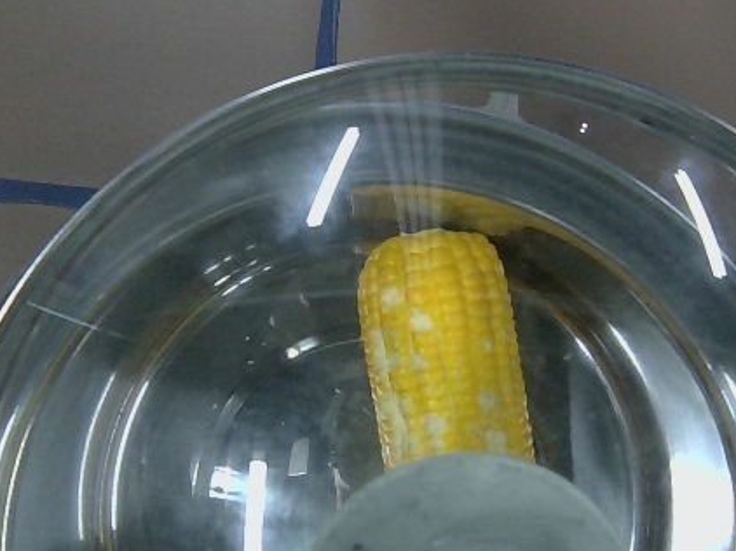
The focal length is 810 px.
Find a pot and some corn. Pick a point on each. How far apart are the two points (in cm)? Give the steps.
Pot: at (168, 374), depth ≈ 25.1 cm
Corn: at (435, 297), depth ≈ 24.3 cm
Offset across the image ≈ 8.6 cm
Depth offset = 25.1 − 24.3 = 0.8 cm
Total distance = √(offset across the image² + depth offset²) = √(8.6² + 0.8²) = 8.6 cm
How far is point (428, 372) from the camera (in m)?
0.244
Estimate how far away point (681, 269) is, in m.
0.221
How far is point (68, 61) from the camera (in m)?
0.335
